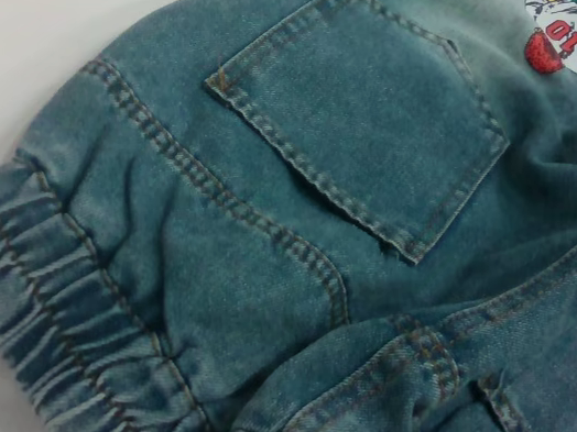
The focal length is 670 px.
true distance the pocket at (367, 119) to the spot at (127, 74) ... 11.6 cm
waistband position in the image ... (45, 314)
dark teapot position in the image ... Not in frame
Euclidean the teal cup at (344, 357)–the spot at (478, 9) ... Not in this picture
